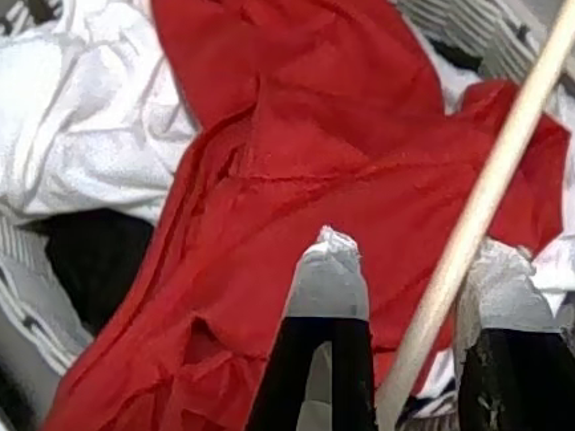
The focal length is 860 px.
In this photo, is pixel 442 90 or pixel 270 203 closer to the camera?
pixel 270 203

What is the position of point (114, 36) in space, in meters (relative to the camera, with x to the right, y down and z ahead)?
(-0.102, -0.106, 0.536)

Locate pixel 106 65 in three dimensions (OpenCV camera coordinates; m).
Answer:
(-0.103, -0.086, 0.519)

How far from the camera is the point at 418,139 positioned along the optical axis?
44.1 cm

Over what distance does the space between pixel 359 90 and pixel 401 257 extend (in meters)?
0.113

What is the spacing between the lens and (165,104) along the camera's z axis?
52.2 centimetres

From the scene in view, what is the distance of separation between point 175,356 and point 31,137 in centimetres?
15.5

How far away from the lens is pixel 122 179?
1.640 feet

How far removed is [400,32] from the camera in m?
0.525

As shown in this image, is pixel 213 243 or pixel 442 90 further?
pixel 442 90

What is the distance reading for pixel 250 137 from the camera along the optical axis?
44.4cm

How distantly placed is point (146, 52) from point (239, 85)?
67mm

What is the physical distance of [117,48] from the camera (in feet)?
1.726

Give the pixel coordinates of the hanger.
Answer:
[547,68]

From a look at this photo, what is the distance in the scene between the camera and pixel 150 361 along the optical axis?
1.444ft

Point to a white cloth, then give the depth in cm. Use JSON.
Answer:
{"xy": [40, 123], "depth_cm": 49.8}

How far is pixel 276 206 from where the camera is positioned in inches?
17.02

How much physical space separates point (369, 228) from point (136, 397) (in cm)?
14.7
